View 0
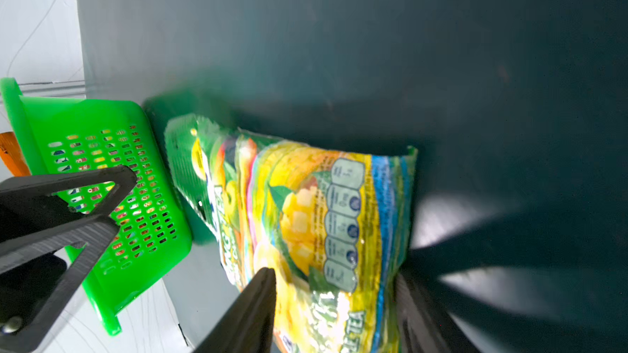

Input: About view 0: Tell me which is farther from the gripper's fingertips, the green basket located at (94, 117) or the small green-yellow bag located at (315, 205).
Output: green basket
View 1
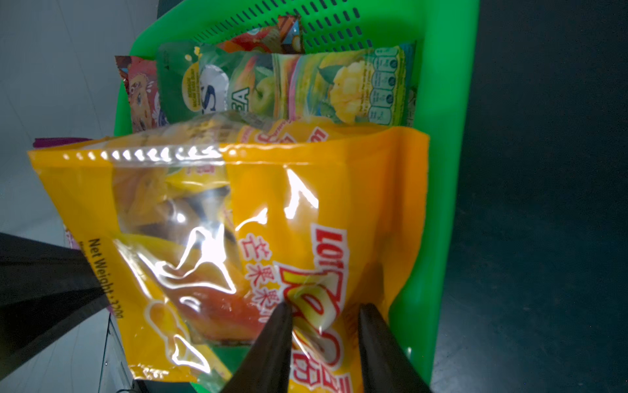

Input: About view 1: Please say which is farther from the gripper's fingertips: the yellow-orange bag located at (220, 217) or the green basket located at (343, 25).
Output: green basket
